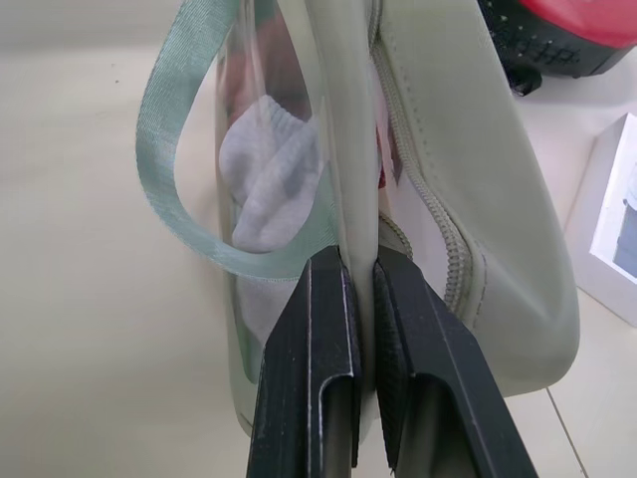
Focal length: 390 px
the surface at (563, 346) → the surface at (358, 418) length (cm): 6
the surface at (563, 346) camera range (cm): 10
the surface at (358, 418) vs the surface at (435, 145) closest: surface at (358, 418)
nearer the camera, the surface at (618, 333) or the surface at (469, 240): surface at (469, 240)
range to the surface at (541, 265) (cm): 10
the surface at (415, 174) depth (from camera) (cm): 12
